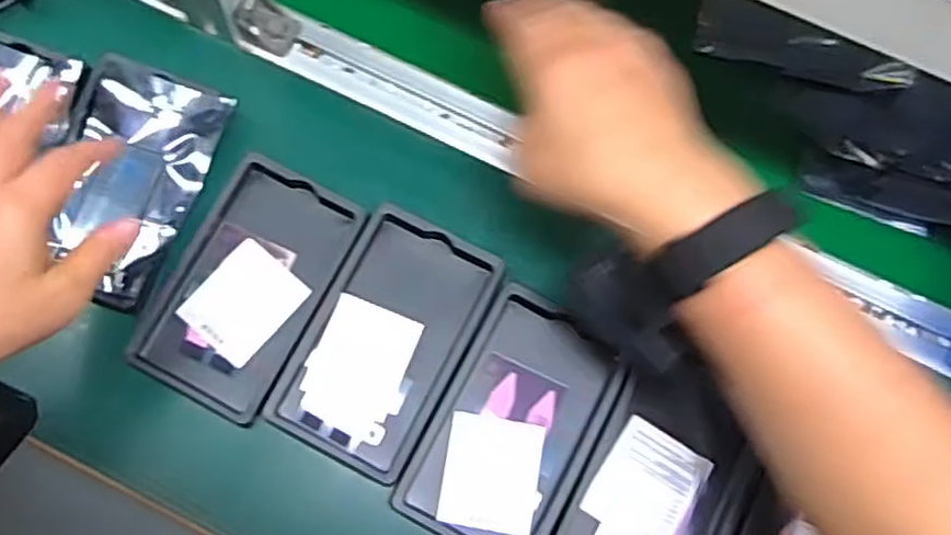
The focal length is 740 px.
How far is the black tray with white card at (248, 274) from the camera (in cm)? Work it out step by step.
Endpoints: (308, 180), (187, 395)
Physical size ≈ 16.1 cm
Size in the image = √((308 − 187)² + (395 − 180)²) = 247 px
Depth = focal length × physical size / size in the image = 740 × 16.1 / 247 = 48.2 cm
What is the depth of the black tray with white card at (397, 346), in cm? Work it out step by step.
Endpoints: (444, 231), (325, 454)
Physical size ≈ 16.2 cm
Size in the image = √((444 − 325)² + (454 − 231)²) = 253 px
Depth = focal length × physical size / size in the image = 740 × 16.2 / 253 = 47.4 cm
